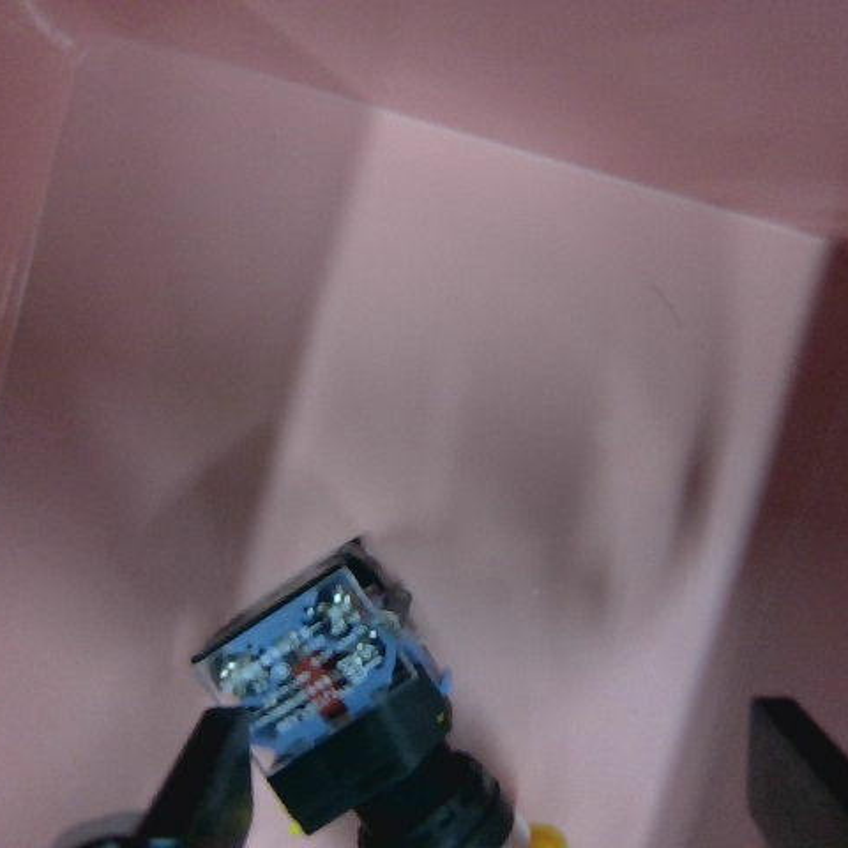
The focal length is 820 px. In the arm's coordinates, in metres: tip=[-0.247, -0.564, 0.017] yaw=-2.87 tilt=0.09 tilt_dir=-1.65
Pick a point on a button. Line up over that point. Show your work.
Button: pixel (336, 707)
Going straight down, the gripper lands at: (487, 697)
Gap right in the image ≈ -0.030 m
Gap up in the image ≈ 0.009 m
Image right, in the arm's axes = (cos(yaw), sin(yaw)) = (cos(-2.87), sin(-2.87)) = (-0.963, -0.268)
Image up, in the arm's axes = (-sin(yaw), cos(yaw)) = (0.268, -0.963)
Move = gap right × image right + gap up × image up = -0.030 × (-0.963, -0.268) + 0.009 × (0.268, -0.963) = (0.031, -0.001) m
Target = tip + move = (-0.247, -0.564) + (0.031, -0.001) = (-0.216, -0.565) m
Length of the move = √(0.031² + (-0.001)²) = 0.031 m
Lined up before moving (within 0.02 m)? 0.031 ≥ 0.02, so no
